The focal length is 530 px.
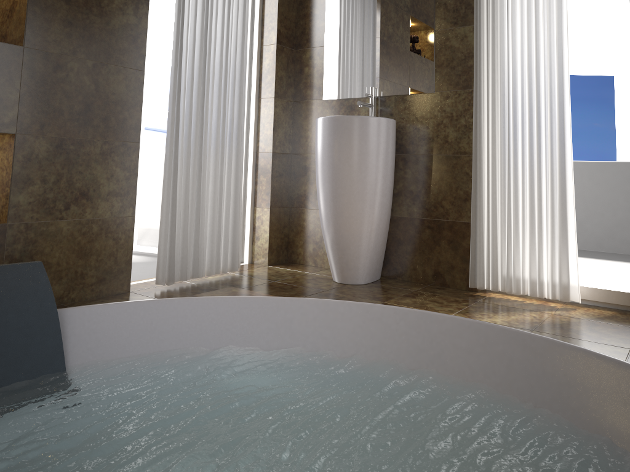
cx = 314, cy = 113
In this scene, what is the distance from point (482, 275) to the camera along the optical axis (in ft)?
8.84

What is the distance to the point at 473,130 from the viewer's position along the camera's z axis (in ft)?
9.26

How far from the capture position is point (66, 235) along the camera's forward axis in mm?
2295

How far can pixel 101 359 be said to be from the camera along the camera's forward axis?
1.40 meters

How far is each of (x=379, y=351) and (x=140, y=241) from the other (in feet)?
8.99

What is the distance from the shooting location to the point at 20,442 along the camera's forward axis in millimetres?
968

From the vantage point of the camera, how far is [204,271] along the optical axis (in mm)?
2855

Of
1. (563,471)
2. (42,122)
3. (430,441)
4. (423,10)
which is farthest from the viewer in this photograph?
(423,10)

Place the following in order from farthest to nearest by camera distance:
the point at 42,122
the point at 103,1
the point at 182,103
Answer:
the point at 182,103 → the point at 103,1 → the point at 42,122

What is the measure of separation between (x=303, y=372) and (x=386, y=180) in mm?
1601

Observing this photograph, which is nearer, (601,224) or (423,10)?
(423,10)

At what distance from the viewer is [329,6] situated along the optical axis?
352 centimetres

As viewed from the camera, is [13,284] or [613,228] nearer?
[13,284]

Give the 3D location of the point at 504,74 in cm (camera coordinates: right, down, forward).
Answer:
(98, -20, 276)

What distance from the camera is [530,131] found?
8.69ft

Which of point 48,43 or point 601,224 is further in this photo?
point 601,224

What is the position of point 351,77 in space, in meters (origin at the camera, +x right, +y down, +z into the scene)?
(0.23, -0.23, 3.35)

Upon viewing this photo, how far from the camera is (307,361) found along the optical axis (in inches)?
56.6

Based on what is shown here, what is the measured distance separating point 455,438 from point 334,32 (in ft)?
8.82

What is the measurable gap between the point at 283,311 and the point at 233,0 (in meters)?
2.02

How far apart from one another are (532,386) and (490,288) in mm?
1496

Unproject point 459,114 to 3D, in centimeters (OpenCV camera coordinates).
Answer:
(80, 0, 292)

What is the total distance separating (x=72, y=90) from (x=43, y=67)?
154mm
